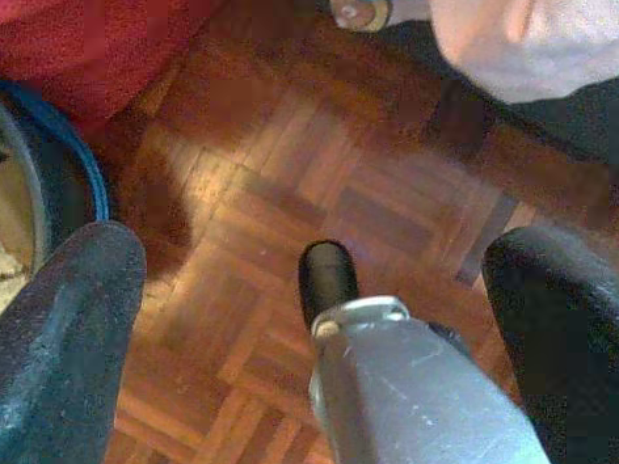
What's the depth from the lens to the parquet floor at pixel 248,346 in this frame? 25.5 inches.
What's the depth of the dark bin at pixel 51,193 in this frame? 14.4 inches.
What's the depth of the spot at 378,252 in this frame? 25.6 inches.
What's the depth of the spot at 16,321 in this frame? 2.5 inches.
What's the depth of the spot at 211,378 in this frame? 25.6 inches.
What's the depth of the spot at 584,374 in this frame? 3.0 inches.
